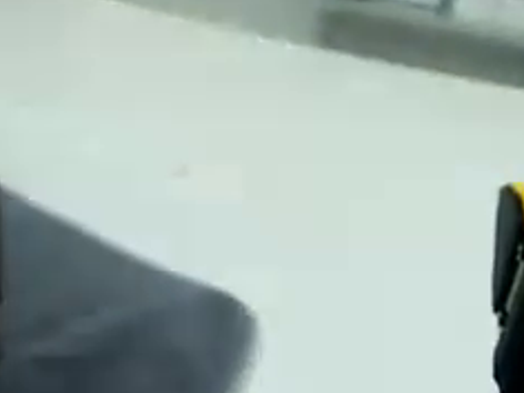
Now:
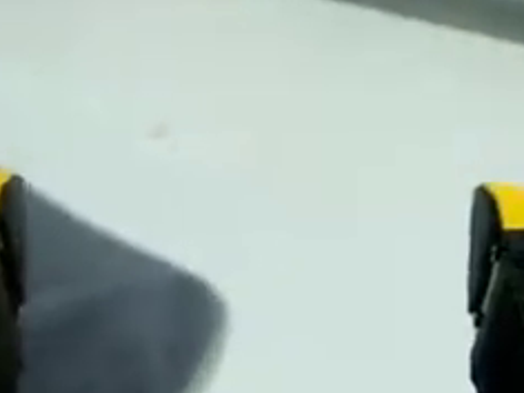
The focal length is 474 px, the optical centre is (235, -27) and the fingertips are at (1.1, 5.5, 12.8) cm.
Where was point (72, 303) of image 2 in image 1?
[112, 325]
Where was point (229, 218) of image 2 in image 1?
[248, 247]
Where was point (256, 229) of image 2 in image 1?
[273, 256]
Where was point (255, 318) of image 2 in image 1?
[280, 330]
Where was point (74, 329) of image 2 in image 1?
[121, 346]
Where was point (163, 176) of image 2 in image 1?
[184, 211]
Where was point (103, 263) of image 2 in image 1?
[136, 285]
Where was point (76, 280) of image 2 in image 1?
[113, 302]
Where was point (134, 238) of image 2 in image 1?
[161, 260]
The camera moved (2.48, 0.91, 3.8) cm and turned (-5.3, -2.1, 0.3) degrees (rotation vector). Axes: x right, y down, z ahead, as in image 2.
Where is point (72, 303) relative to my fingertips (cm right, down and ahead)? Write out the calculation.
Same point in image 1: (112, 325)
Lens distortion: too large to triangulate
Estimated depth ≈ 17.9 cm
Right of the camera ≈ -8.0 cm
Down from the camera ≈ 16.1 cm
Offset = (right, down, depth) - fingertips = (-8.0, 16.1, 17.9) - (1.1, 5.5, 12.8) = (-9.1, 10.6, 5.1) cm
Between the fingers? no
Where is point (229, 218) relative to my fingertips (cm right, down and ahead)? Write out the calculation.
Same point in image 1: (248, 247)
Lens distortion: significant, but it mostly cancels in the depth
With the camera's turn undone = (248, 247) rotated by (5.3, 2.1, -0.3) degrees = (266, 192)
Shift in x = 266 - 229 = 37 px
Pixels from centre = 266 - 235 = 31 px
Depth = (focal length * move right - pixels from centre * move ahead) / shift = (474 * 2.48 - 31 * 3.8) / 37 = (1175.52 - 117.8) / 37 = 1057.72 / 37 = 28.6 cm
Right of the camera ≈ -0.4 cm
Down from the camera ≈ 16.4 cm
Offset = (right, down, depth) - fingertips = (-0.4, 16.4, 28.6) - (1.1, 5.5, 12.8) = (-1.5, 10.9, 15.8) cm
Between the fingers? no
